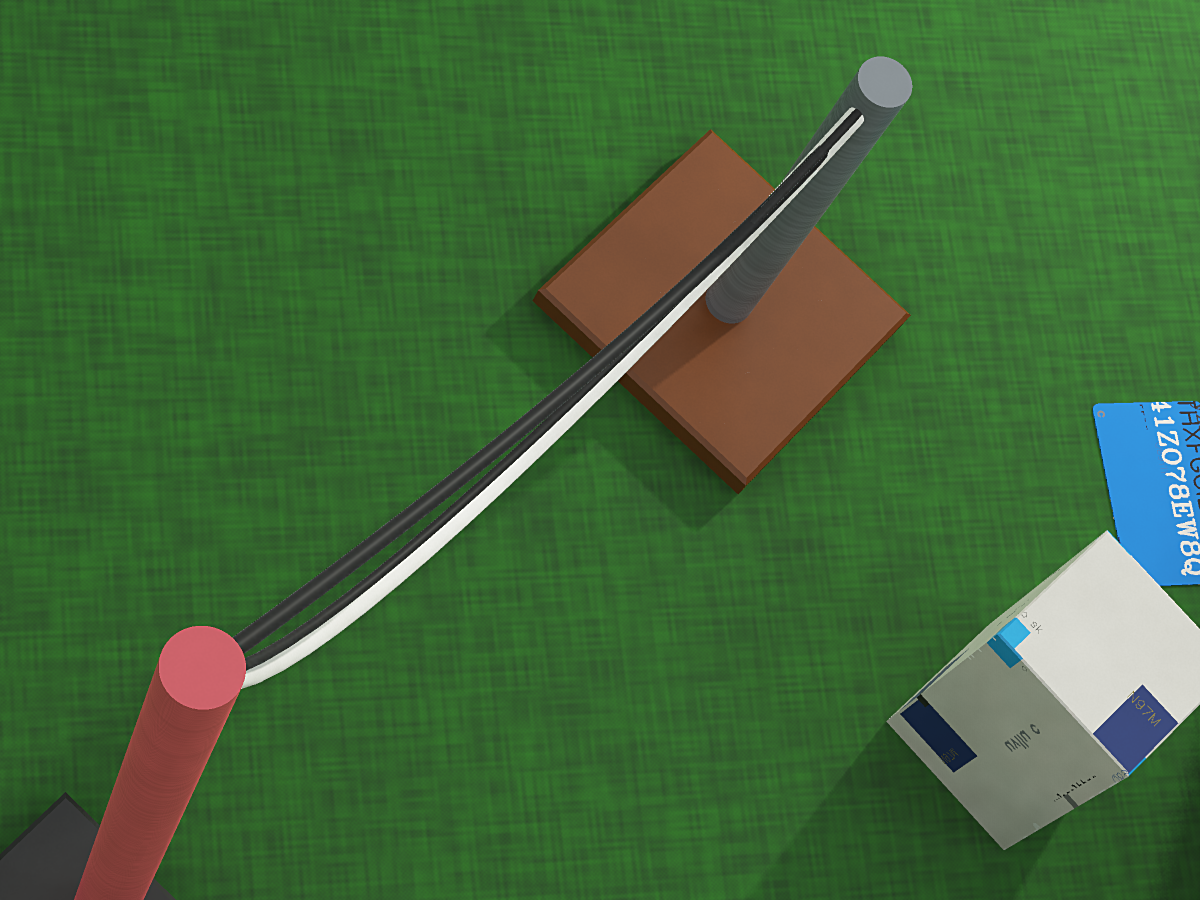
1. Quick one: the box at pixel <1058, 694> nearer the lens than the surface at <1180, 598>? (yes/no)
Yes.
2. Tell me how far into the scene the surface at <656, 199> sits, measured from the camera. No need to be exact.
Its depth is about 1.19 m.
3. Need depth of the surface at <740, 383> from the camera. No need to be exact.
1.17 m.
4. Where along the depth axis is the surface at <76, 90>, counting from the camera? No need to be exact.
Roughly 1.16 m.
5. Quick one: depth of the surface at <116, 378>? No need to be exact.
That's 1.12 m.
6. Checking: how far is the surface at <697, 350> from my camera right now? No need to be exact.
Roughly 1.17 m from the viewpoint.
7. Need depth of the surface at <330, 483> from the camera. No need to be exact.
It's roughly 1.12 m from the lens.
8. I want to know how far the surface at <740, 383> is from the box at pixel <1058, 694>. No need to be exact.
0.21 m or so.
